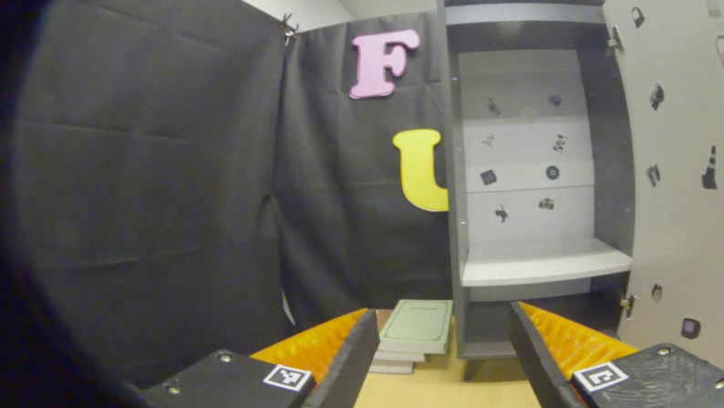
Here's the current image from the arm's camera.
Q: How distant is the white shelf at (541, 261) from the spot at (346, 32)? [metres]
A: 1.233 m
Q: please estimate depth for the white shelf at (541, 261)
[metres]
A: 0.541 m
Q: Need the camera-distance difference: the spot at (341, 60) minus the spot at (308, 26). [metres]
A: -0.849 m
